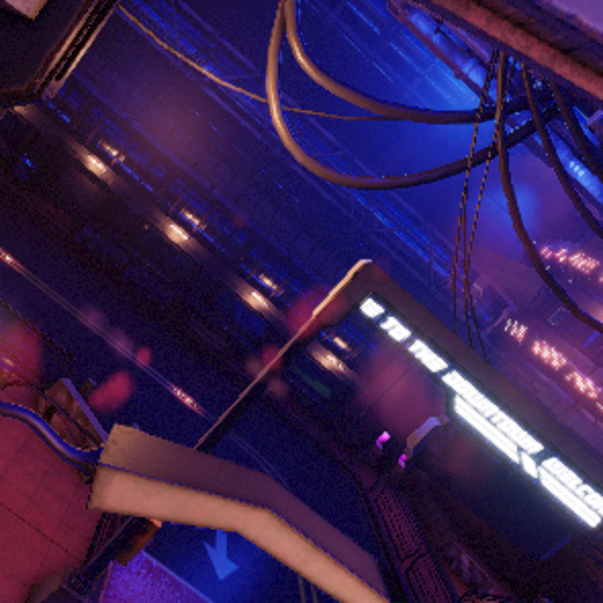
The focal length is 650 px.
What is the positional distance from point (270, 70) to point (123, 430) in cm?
811

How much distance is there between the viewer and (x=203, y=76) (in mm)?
29275

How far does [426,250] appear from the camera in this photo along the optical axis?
107 feet

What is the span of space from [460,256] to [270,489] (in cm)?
3008

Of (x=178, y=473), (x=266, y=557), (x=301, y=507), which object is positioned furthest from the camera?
(x=266, y=557)

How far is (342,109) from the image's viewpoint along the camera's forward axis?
174ft

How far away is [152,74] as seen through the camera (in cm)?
3010

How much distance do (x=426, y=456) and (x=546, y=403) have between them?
28.6 meters

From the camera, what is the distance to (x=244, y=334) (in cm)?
3351

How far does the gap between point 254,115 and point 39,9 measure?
2742 centimetres

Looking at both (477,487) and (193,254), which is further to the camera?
(193,254)

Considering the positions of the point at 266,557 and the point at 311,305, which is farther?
the point at 311,305

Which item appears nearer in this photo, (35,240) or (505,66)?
(505,66)

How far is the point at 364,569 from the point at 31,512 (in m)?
10.1

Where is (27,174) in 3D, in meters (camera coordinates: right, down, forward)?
(-11.79, -5.37, 27.02)

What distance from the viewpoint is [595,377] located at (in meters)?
35.2

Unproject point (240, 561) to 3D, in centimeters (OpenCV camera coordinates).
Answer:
(-159, 657, 1592)

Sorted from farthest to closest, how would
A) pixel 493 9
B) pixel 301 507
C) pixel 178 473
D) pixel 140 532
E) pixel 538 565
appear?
pixel 538 565 → pixel 140 532 → pixel 301 507 → pixel 178 473 → pixel 493 9

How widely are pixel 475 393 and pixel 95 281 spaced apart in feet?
66.6

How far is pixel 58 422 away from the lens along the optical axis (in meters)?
13.8

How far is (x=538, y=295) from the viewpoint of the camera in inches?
1508

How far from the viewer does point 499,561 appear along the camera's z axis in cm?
3498

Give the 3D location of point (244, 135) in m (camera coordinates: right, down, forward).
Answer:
(-3.06, -8.02, 33.03)
